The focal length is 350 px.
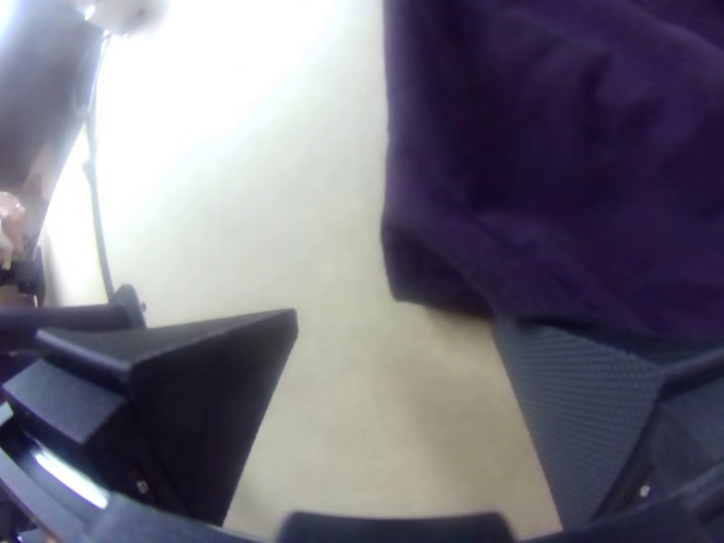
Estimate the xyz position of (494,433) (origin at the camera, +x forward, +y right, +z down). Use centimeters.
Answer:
(12.2, 5.1, 6.8)

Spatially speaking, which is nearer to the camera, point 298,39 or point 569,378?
point 569,378

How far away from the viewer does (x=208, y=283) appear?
0.178 meters

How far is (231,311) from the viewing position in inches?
6.75

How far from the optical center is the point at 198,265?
18.1 centimetres

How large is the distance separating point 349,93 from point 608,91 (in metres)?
0.111

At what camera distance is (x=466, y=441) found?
0.416 ft

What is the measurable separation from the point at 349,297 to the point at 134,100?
258mm

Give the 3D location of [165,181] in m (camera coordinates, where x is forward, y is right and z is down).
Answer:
(0.195, -0.131, -0.054)

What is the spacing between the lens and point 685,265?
0.080m

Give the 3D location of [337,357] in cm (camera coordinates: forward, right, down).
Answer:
(14.7, -1.1, 3.7)

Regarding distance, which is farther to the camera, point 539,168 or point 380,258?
point 380,258

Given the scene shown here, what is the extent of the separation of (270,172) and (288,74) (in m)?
0.053

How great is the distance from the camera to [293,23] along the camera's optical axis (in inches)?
6.07

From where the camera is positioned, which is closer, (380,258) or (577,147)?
(577,147)

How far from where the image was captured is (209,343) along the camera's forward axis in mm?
67

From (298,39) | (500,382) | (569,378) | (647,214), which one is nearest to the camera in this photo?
(569,378)

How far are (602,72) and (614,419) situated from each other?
116 mm

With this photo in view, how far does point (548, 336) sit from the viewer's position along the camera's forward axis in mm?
75

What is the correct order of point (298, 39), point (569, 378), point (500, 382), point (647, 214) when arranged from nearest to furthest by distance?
point (569, 378) → point (647, 214) → point (500, 382) → point (298, 39)

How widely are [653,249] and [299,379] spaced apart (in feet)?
0.513

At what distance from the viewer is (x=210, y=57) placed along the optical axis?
181mm

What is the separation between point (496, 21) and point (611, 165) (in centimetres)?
7.3
